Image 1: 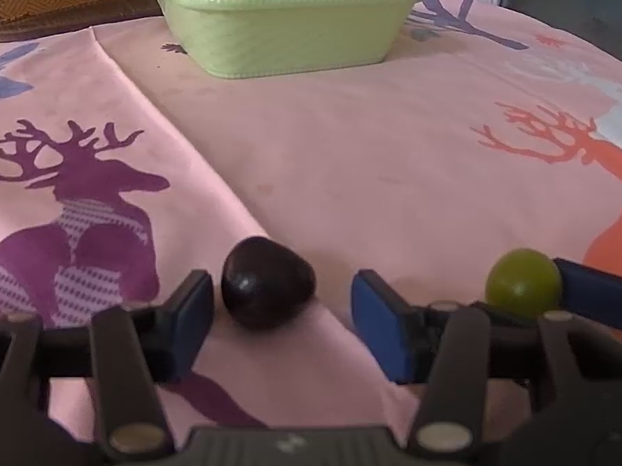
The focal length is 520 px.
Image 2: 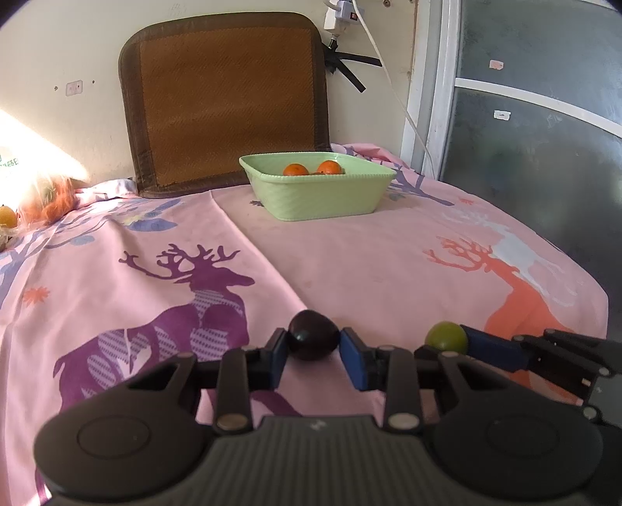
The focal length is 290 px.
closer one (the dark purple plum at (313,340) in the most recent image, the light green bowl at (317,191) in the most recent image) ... The dark purple plum.
